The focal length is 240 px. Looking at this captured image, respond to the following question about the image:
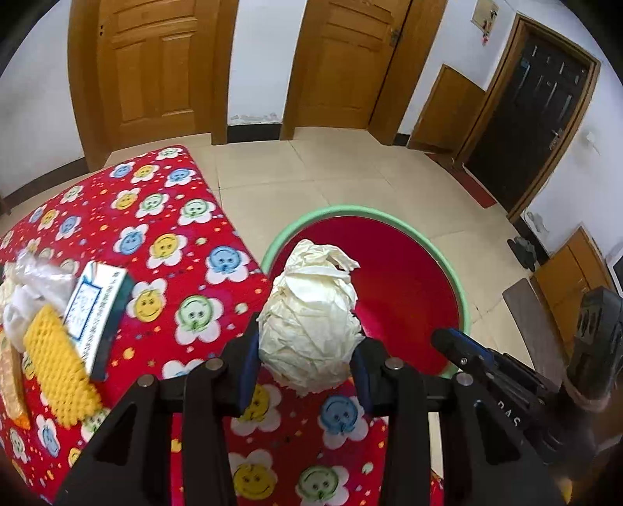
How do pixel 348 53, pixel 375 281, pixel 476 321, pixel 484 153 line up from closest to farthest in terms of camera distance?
pixel 375 281
pixel 476 321
pixel 348 53
pixel 484 153

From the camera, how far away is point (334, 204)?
1.16 meters

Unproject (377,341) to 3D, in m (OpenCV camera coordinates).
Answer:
(0.028, 0.035, 0.092)

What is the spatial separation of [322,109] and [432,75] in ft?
3.15

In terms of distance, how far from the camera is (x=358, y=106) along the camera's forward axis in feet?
5.44

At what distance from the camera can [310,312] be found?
0.09 m

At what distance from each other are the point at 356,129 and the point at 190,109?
1360 millimetres

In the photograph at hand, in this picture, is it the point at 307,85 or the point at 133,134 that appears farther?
the point at 307,85

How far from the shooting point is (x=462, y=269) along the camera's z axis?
1079 millimetres

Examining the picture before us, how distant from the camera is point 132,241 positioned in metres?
0.18

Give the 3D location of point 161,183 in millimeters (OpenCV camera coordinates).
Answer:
(-175, -87, 235)

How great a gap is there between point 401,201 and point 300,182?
601 mm

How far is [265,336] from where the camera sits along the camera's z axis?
0.09 m

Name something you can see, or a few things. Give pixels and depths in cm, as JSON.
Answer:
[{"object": "paper wad", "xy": [309, 315], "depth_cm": 9.2}]

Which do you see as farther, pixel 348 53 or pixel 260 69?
pixel 348 53

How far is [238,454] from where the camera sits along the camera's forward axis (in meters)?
0.10

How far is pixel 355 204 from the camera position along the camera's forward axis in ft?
3.92

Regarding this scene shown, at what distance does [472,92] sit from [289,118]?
1733mm
